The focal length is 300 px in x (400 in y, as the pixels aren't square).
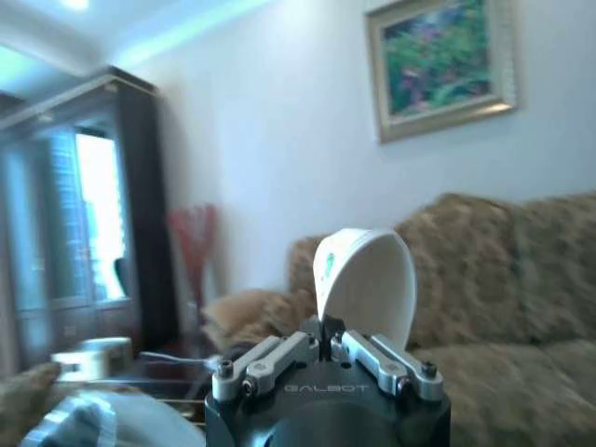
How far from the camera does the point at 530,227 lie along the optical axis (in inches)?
60.22

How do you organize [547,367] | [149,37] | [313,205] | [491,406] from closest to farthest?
[491,406]
[547,367]
[313,205]
[149,37]

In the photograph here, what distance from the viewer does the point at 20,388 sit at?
3.374 feet

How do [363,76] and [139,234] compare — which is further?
[139,234]

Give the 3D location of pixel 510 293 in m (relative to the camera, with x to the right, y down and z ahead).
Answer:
(1.066, 0.249, 1.529)

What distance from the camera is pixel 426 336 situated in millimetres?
1628

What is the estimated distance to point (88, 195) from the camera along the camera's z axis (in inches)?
95.58

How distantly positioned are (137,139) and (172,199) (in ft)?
1.517

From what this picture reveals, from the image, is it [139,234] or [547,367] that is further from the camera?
[139,234]

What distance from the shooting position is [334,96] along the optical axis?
2152 millimetres

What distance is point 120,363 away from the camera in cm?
202.9

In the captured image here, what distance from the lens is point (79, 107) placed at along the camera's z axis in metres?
2.376

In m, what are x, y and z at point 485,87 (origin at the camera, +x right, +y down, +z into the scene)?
(1.125, -0.650, 1.835)

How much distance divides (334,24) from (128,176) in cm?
175.7

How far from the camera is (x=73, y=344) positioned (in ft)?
8.268

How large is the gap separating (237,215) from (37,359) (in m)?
2.073

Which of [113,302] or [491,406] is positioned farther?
[113,302]

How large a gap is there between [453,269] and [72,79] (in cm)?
340.8

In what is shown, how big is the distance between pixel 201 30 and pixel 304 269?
5.788 ft

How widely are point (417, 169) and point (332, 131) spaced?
0.613 metres

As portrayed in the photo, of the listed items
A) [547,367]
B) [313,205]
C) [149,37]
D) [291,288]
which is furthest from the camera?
[149,37]

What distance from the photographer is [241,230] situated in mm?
2426

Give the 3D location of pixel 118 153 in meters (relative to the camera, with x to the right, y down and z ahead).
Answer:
(-1.384, -0.429, 2.265)
